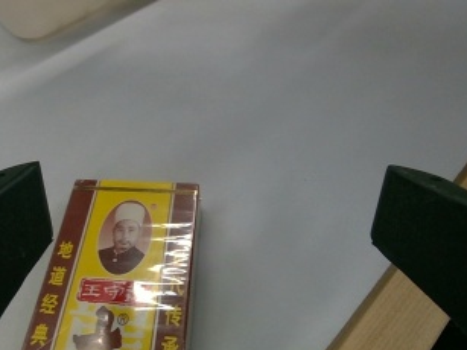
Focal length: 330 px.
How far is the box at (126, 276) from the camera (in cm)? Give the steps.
Real size ≈ 5.8 cm
Opposite edges: (47, 270), (192, 281)
Apparent size = √((192 − 47)² + (281 − 270)²) = 145 px
Depth = focal length × real size ÷ apparent size = 330 × 5.8 ÷ 145 = 13.2 cm
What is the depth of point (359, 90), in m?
0.207
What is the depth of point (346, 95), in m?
0.206
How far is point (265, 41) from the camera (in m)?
0.240
